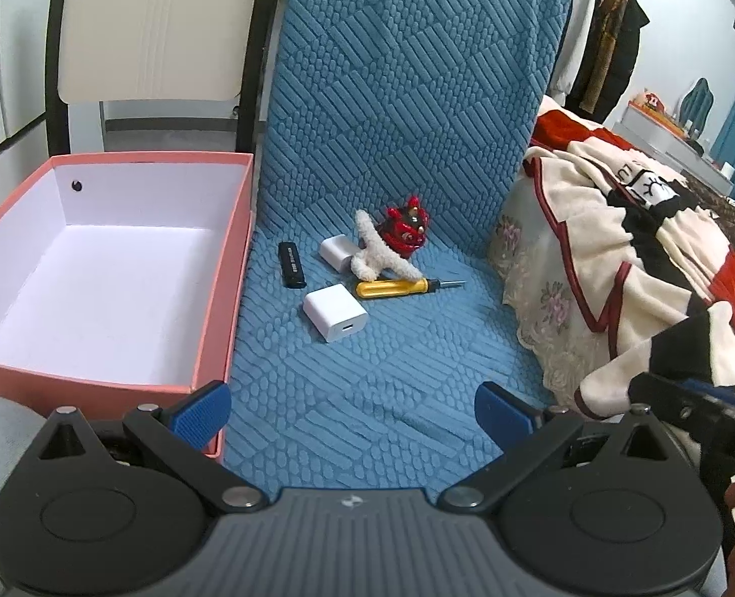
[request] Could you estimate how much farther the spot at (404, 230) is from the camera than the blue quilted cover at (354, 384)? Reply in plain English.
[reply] 104 millimetres.
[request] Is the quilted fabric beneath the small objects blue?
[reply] Yes, it is blue.
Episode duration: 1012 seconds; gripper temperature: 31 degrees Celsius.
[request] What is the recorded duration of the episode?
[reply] The recorded duration of the episode is 1012 seconds.
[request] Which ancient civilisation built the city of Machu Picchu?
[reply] Machu Picchu was built by the Inca civilisation.
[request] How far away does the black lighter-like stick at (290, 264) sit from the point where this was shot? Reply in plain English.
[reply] Depth: 464 millimetres.
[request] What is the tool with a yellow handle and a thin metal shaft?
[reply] A screwdriver
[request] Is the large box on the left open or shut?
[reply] Open
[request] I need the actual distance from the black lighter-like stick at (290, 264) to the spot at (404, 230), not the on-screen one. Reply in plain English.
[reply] The distance is about 150 millimetres.
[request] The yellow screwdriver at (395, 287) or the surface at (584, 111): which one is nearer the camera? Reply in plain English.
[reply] The nearer one is the yellow screwdriver at (395, 287).
